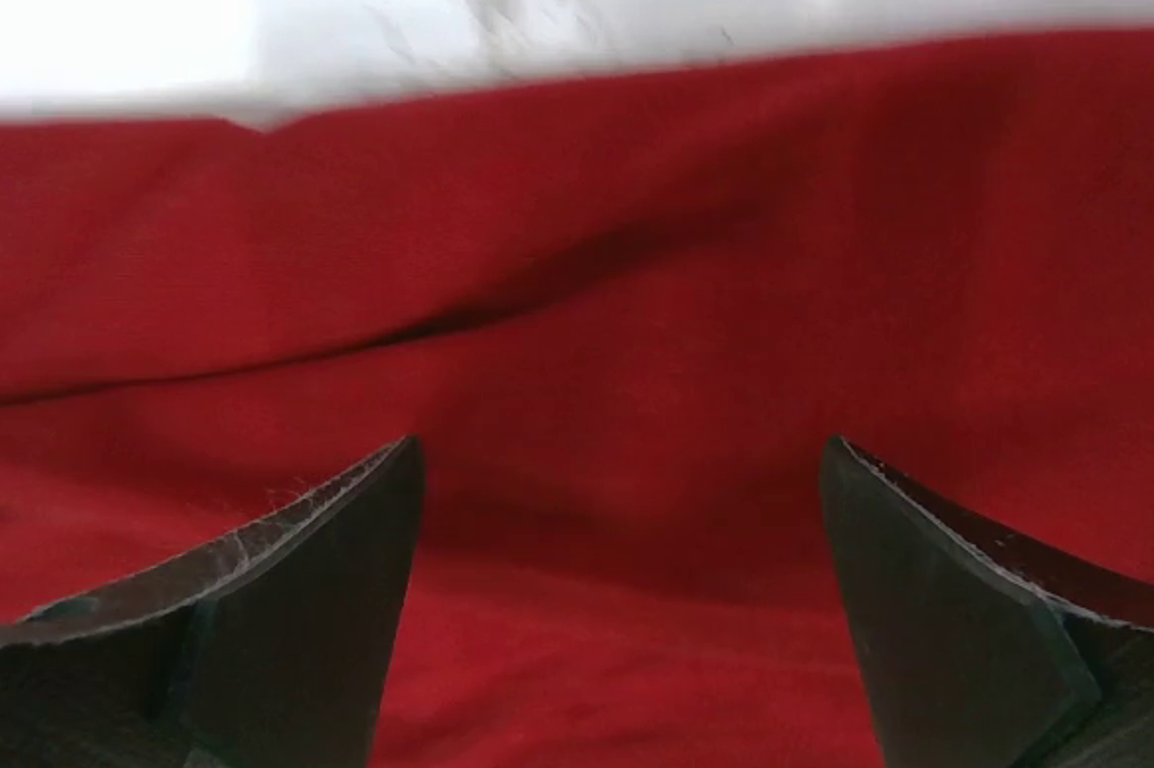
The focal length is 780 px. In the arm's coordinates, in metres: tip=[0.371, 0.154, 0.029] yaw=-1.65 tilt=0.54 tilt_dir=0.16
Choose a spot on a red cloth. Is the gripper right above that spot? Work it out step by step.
Red cloth: at (974, 258)
Spot straight below the gripper: (631, 425)
Gap right in the picture: about 0.065 m
Gap up in the picture: about 0.037 m
Picture right, in the arm's axes = (cos(yaw), sin(yaw)) = (cos(-1.65), sin(-1.65)) = (-0.079, -0.997)
Picture up, in the arm's axes = (-sin(yaw), cos(yaw)) = (0.997, -0.079)
Move = gap right * picture right + gap up * picture up = 0.065 * (-0.079, -0.997) + 0.037 * (0.997, -0.079) = (0.032, -0.068) m
Goal = tip + move = (0.371, 0.154) + (0.032, -0.068) = (0.403, 0.086) m
Length of the move = sqrt(0.032^2 + (-0.068)^2) = 0.075 m
Lined up (within 0.02 m)? 0.075 >= 0.02, so no
